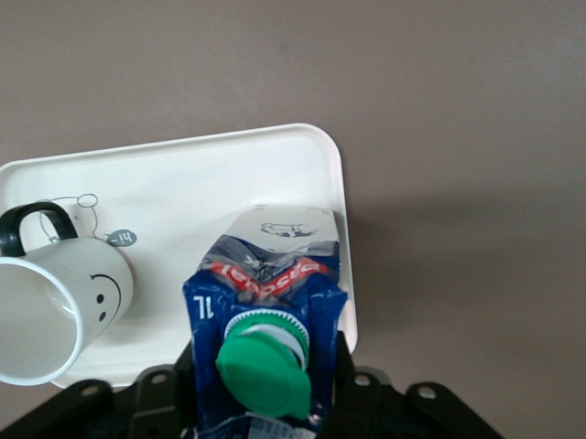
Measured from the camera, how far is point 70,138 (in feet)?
1.017

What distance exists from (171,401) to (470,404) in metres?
0.340

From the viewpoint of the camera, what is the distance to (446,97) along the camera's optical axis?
291 mm

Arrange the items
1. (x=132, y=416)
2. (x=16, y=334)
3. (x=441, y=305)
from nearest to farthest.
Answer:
1. (x=132, y=416)
2. (x=16, y=334)
3. (x=441, y=305)

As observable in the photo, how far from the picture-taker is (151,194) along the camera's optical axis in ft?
1.032

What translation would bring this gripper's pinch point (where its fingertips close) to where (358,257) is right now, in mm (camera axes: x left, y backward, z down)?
(-68, -156, -27)

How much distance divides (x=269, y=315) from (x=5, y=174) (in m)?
0.324

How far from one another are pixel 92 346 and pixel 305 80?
32.2 centimetres

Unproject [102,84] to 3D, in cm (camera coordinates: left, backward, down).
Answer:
(16.5, -30.0, -11.7)

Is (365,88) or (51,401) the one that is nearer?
(51,401)

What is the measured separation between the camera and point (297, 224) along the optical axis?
0.248 m

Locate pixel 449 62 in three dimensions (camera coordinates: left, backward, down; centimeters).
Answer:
(-12.5, -28.6, -12.9)

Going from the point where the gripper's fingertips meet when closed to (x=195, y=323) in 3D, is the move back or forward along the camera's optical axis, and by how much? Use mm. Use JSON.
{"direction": "back", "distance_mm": 31}

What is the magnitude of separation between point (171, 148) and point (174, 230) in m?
0.072

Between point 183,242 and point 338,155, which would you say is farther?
point 183,242

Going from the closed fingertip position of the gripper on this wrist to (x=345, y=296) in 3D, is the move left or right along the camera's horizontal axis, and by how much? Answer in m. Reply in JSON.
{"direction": "right", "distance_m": 0.030}

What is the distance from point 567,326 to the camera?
0.323m

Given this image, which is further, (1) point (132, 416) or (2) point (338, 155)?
(2) point (338, 155)

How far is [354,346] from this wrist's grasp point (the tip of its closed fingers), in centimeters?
19.2

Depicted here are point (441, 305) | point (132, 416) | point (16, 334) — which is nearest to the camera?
point (132, 416)

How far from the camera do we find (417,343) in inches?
13.10

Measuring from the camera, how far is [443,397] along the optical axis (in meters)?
0.104

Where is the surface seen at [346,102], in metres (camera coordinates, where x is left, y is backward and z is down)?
(-0.043, -0.295, -0.099)

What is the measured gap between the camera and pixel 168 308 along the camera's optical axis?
0.335 meters

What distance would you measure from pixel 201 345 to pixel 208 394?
0.057 ft

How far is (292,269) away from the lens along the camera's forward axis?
6.13 inches

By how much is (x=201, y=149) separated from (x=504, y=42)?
26.2 cm
